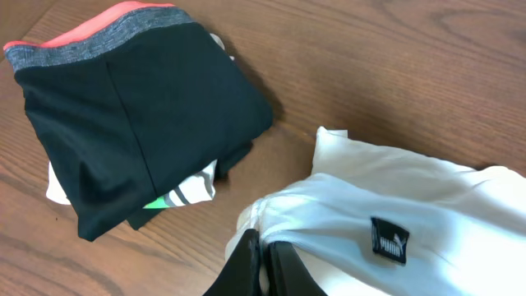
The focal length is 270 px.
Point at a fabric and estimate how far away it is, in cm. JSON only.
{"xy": [143, 101], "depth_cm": 24.3}
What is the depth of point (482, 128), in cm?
31.7
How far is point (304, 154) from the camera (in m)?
0.323
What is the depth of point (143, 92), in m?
0.248
